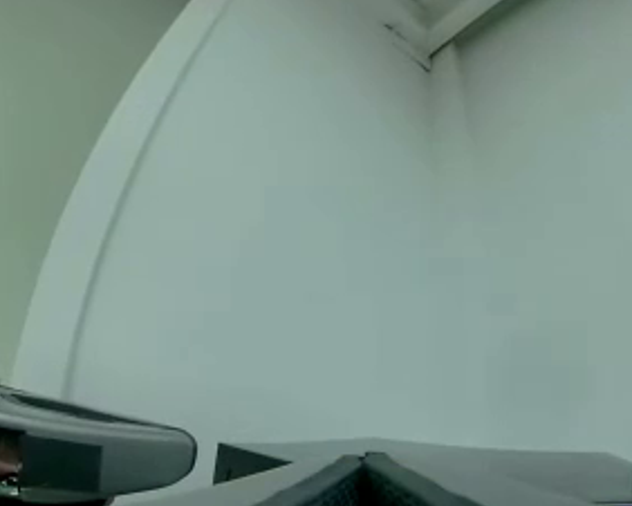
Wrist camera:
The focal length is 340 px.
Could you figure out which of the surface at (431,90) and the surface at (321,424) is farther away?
surface at (431,90)
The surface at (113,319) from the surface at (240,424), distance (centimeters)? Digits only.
32.8
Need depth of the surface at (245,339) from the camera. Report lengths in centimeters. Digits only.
72.2
